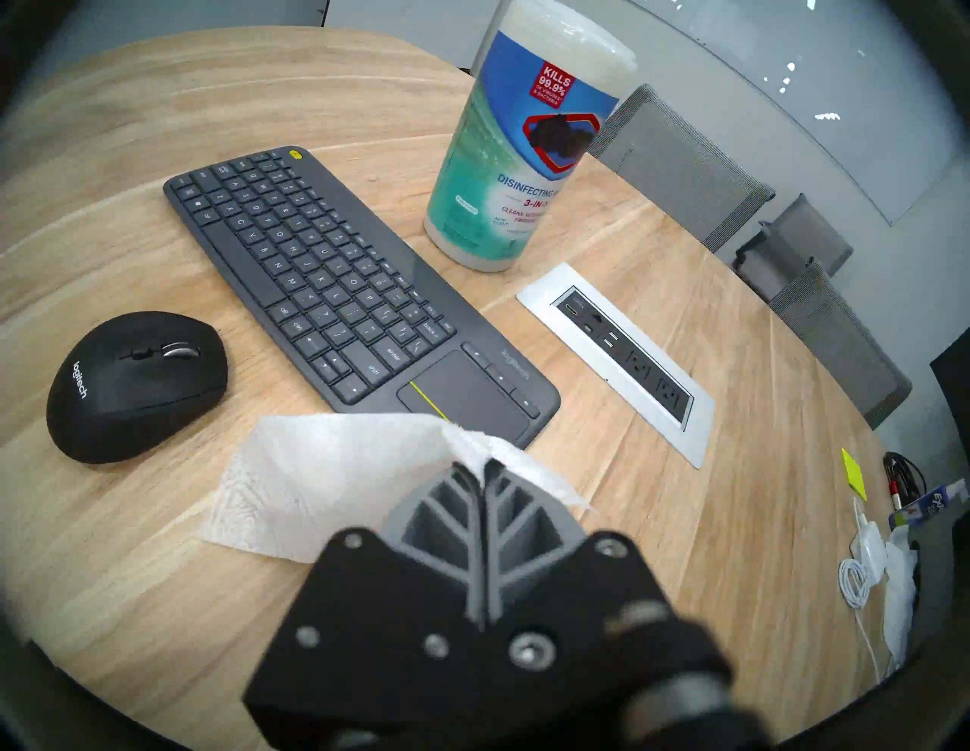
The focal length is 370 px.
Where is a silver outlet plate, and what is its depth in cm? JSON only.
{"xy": [688, 436], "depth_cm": 35.5}
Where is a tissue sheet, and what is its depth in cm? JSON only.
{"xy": [304, 478], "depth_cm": 14.2}
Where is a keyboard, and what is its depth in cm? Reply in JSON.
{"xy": [365, 319], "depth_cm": 25.4}
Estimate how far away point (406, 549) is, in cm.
6.9
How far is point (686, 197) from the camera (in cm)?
85.4
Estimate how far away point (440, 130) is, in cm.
52.4
